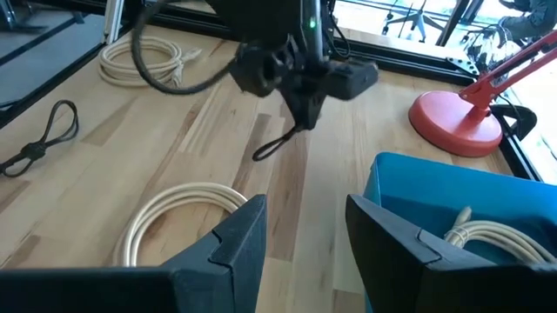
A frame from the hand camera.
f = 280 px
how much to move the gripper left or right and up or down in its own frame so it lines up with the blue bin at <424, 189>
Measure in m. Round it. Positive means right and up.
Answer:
+0.17, -0.11
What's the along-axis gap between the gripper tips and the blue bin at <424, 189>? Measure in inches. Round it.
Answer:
9
